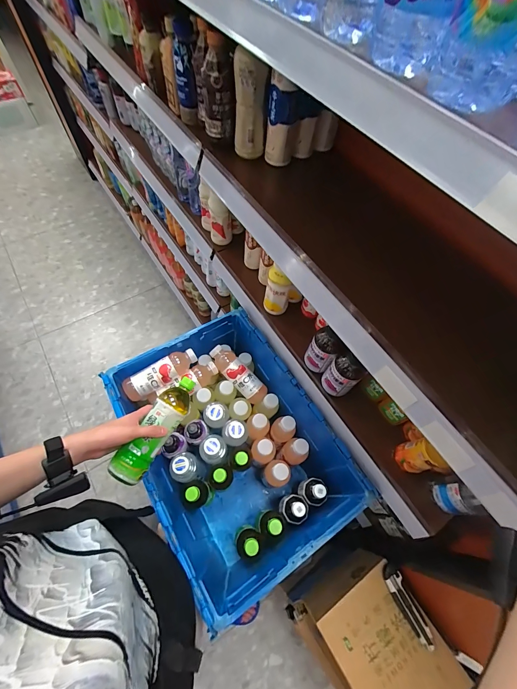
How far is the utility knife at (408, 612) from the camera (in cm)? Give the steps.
Opposite edges: (384, 565), (435, 648)
Real size parallel to the image plane ≈ 21.2 cm
Apparent size = √((435 - 384)² + (648 - 565)²) = 97 px
Focal length ≈ 290 px
Depth = focal length · real size / apparent size = 290 · 21.2 / 97 = 63.4 cm
